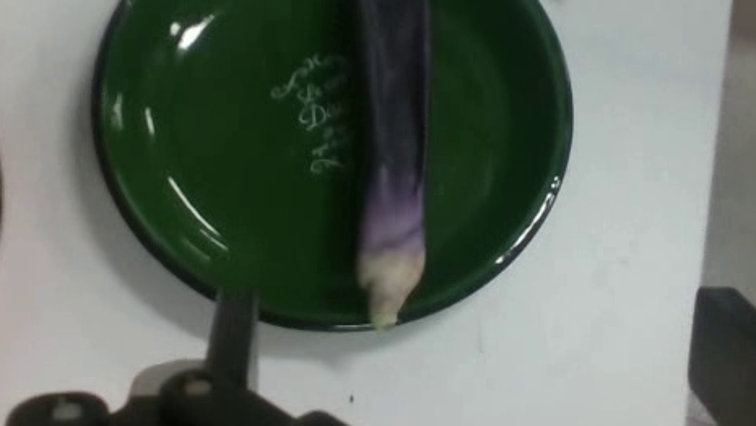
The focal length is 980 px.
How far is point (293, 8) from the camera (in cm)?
48.5
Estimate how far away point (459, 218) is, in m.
0.448
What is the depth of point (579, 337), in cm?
43.5
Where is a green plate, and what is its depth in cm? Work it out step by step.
Position in the image: (124, 132)
Edge pixels: (93, 110), (571, 110)
Size in pixels = 571 - 93 = 478 px
Real size ~ 21.6 cm
Depth = focal length * real size / size in pixels = 980 * 21.6 / 478 = 44.3 cm
